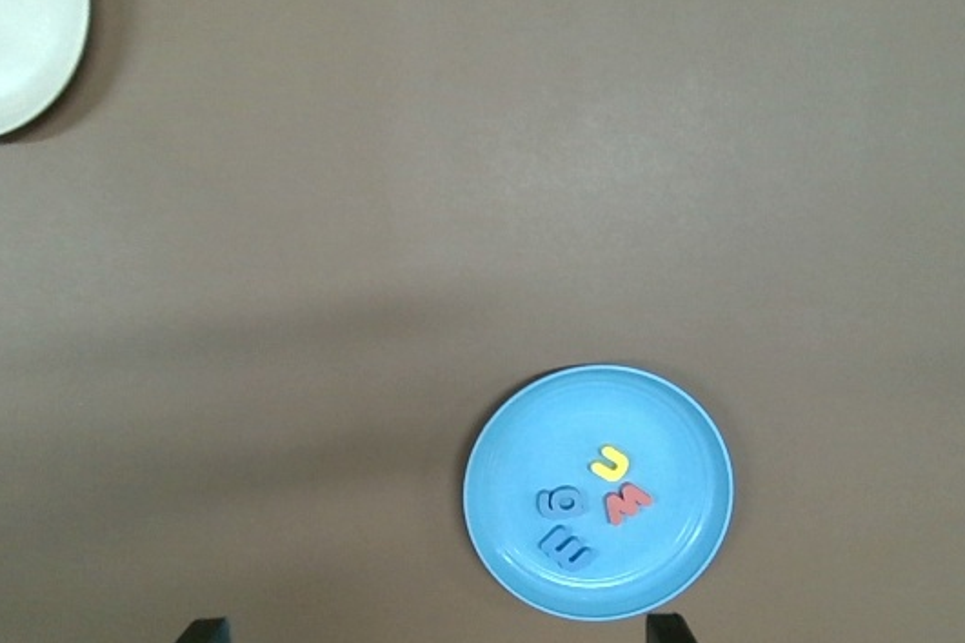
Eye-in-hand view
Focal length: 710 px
The blue plate has a width of 19.7 cm.
From the lens, the blue plate is about 53.5 cm away.
